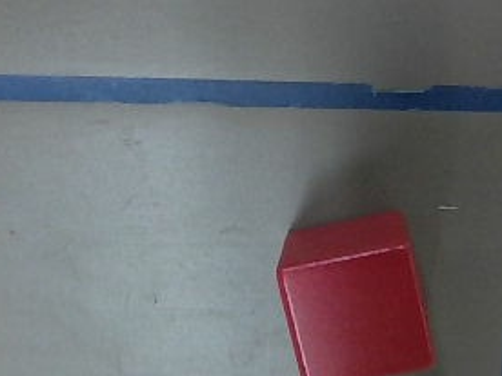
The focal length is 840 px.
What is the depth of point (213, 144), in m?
0.331
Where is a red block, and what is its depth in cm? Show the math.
Pixel: (350, 282)
Edge pixels: (286, 314), (421, 287)
Apparent size = √((421 - 286)² + (314 - 287)²) = 138 px
Real size ≈ 4.8 cm
Depth = focal length · real size / apparent size = 840 · 4.8 / 138 = 29.2 cm
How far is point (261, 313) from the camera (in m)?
0.352
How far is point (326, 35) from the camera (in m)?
0.318
